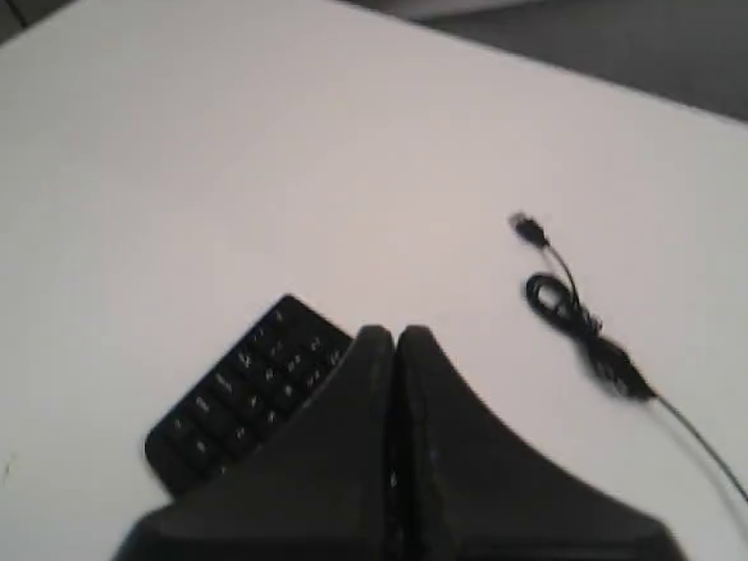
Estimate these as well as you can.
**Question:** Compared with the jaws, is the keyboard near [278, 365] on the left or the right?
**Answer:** left

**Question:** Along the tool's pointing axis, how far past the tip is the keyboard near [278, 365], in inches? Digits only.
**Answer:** 11.1

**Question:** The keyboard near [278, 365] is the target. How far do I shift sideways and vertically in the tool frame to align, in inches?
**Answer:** left by 2.9 / down by 6.7

